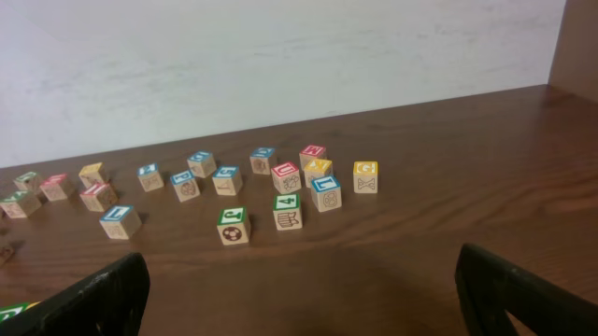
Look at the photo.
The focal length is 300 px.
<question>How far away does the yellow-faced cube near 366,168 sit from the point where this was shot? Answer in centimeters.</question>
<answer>It's about 38.9 centimeters away.</answer>
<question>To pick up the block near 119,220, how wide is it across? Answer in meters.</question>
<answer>I'd say 0.042 meters.</answer>
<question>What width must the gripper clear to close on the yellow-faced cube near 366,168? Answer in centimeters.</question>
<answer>roughly 3.0 centimeters</answer>
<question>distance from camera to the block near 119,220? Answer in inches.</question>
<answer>14.3 inches, roughly.</answer>
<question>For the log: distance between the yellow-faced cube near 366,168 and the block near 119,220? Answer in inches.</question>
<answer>Roughly 12.2 inches in a straight line.</answer>
